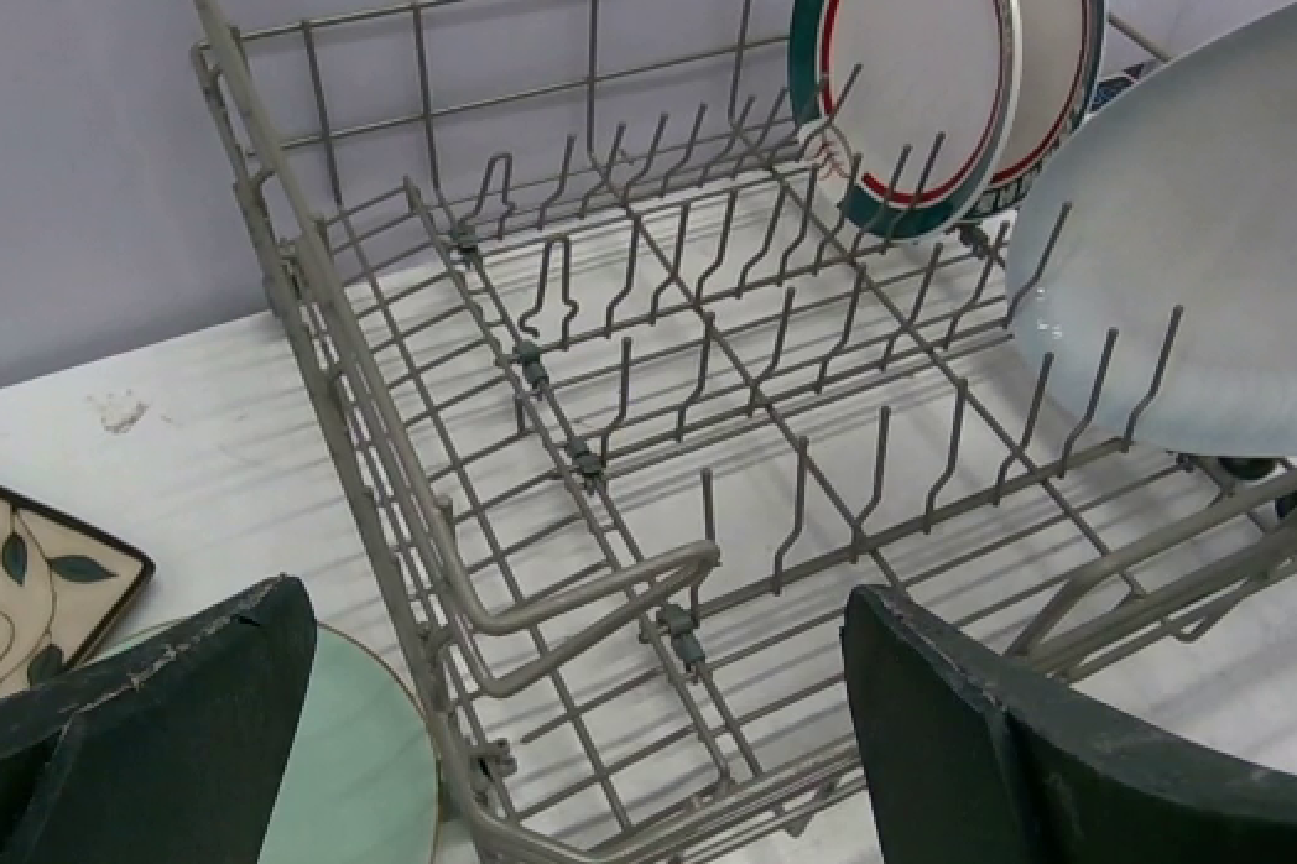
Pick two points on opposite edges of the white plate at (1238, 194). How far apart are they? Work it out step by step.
Actual size ~ 19.0 cm
Edges: (1212, 45), (1212, 451)
Apparent size = 451 - 45 = 406 px
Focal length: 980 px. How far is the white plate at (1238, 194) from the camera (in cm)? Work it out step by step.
Distance = focal length * actual size / apparent size = 980 * 19.0 / 406 = 45.9 cm
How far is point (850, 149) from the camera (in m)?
0.625
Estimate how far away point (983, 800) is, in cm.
9.2
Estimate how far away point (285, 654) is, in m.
0.141
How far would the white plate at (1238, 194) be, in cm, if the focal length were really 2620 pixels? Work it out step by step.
Distance = focal length * actual size / apparent size = 2620 * 19.0 / 406 = 122.6 cm
